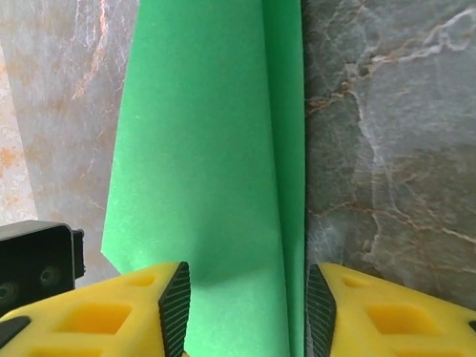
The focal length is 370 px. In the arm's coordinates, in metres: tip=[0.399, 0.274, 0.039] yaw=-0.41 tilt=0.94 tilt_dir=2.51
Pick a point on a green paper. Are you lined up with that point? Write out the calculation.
Green paper: at (216, 104)
Where the gripper would land if lowered vertically: (263, 271)
Gap right in the picture ~ -0.011 m
Gap up in the picture ~ 0.043 m
Picture right, in the arm's axes = (cos(yaw), sin(yaw)) = (cos(-0.41), sin(-0.41)) = (0.917, -0.399)
Picture up, in the arm's axes = (-sin(yaw), cos(yaw)) = (0.399, 0.917)
Move = gap right * picture right + gap up * picture up = -0.011 * (0.917, -0.399) + 0.043 * (0.399, 0.917) = (0.007, 0.044) m
Target = tip + move = (0.399, 0.274) + (0.007, 0.044) = (0.406, 0.318) m
Length of the move = sqrt(0.007**2 + 0.044**2) = 0.045 m
Lined up (within 0.02 m)? 0.045 >= 0.02, so no
